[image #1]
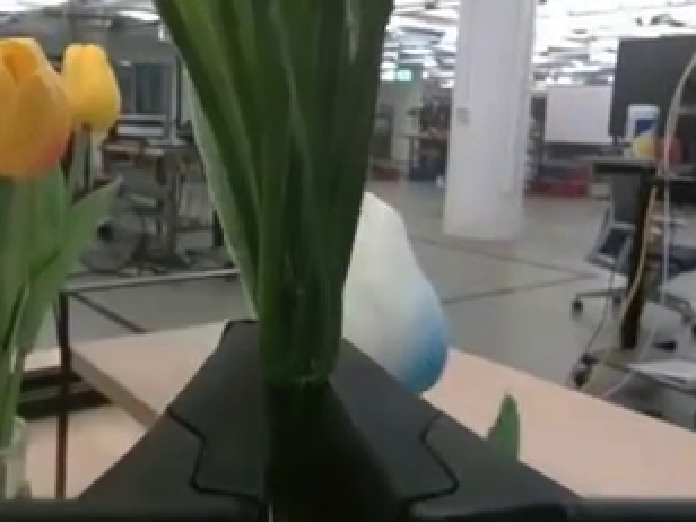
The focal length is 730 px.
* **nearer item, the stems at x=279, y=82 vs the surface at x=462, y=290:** the stems at x=279, y=82
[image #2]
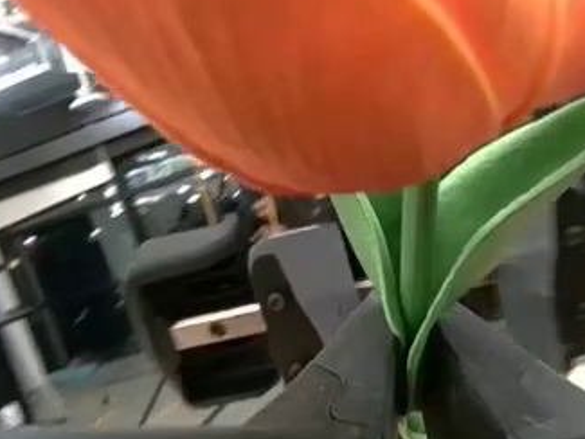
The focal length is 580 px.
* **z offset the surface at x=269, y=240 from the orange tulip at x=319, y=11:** 0.11 m
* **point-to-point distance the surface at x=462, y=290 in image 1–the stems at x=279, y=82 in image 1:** 4.45 m
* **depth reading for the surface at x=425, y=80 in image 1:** 5.36 m
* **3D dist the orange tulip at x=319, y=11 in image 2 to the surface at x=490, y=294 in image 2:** 0.13 m
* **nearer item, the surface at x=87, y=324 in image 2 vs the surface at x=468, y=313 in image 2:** the surface at x=468, y=313 in image 2
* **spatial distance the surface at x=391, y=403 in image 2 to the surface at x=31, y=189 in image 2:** 5.27 m
